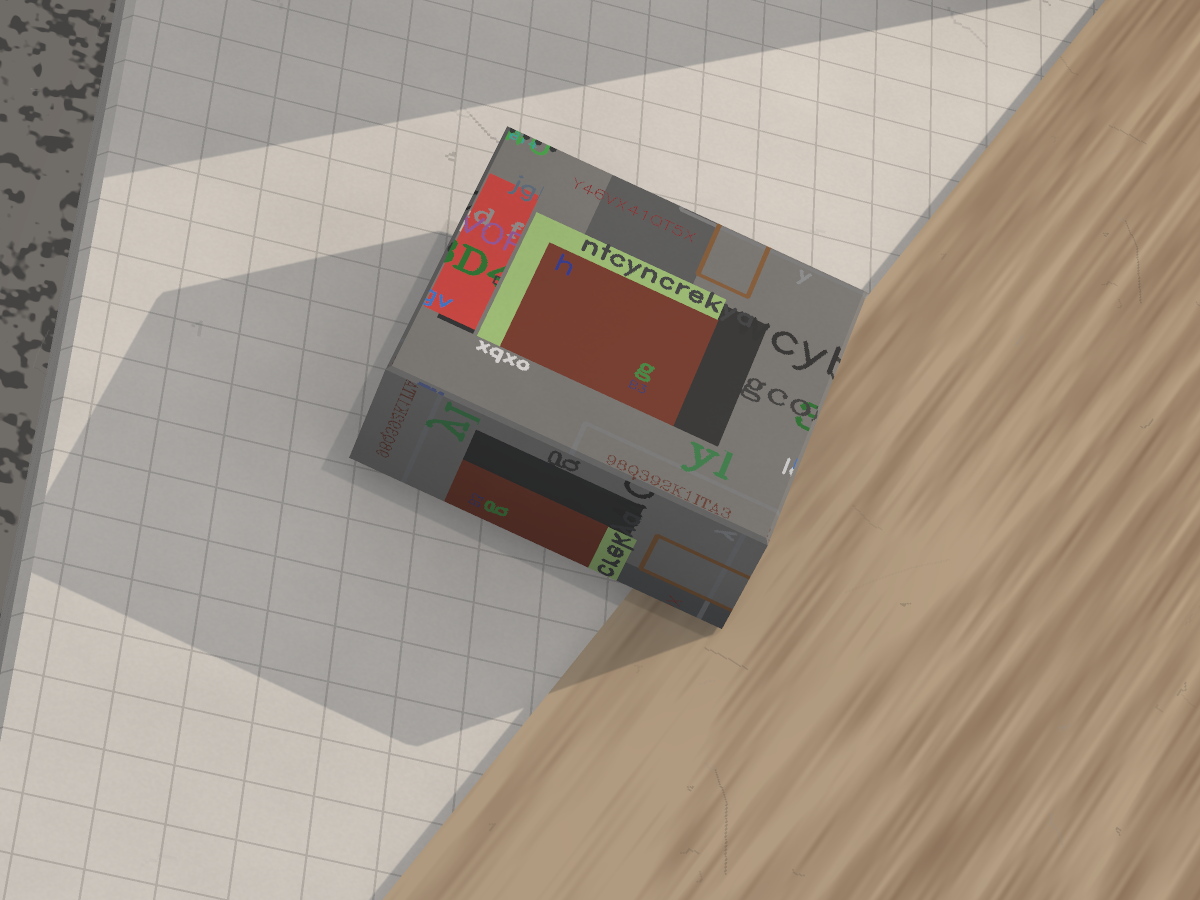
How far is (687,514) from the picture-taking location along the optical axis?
793mm

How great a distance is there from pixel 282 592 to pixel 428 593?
2.8cm

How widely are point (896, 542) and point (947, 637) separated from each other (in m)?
0.023

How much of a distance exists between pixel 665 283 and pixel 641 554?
0.182 feet

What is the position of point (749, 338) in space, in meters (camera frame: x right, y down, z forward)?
(0.029, -0.021, 0.822)

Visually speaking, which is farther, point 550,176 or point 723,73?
point 723,73

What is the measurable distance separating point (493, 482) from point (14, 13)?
3.633 ft

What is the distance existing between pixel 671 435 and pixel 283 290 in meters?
0.088

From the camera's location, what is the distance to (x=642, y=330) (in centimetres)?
81.5

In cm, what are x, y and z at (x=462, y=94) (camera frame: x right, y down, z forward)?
(-2.8, -7.3, 88.3)

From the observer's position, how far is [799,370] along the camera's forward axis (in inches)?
32.31

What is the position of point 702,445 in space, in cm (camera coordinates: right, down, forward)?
(1.9, -0.1, 80.2)

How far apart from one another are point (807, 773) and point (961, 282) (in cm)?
13.7

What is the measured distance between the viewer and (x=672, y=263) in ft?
2.717

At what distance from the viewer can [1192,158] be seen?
934 millimetres

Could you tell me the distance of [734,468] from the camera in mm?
801

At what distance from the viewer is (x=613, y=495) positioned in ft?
2.611

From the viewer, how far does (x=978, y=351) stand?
0.879m

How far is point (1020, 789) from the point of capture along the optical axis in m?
0.811

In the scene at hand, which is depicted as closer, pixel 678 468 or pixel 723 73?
pixel 678 468
